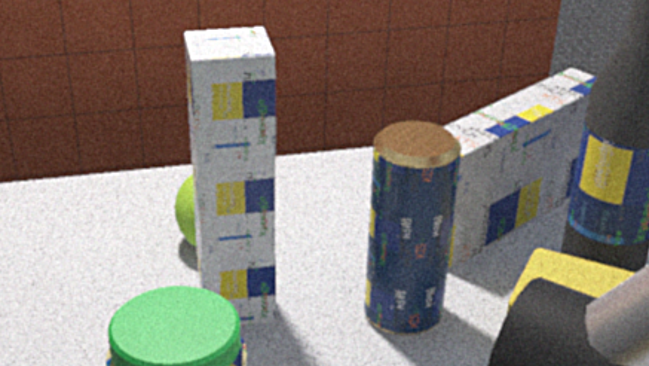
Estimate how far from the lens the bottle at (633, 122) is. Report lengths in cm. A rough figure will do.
It's roughly 63 cm from the lens.

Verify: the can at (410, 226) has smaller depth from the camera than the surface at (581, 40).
yes

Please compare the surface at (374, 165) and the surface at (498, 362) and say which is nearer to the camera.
The surface at (498, 362), by the look of it.

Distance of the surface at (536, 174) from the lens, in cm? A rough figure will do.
It's about 75 cm away.

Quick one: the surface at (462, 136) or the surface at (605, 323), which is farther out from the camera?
The surface at (462, 136) is the farther one.

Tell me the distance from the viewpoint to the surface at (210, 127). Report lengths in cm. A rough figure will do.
Approximately 58 cm.

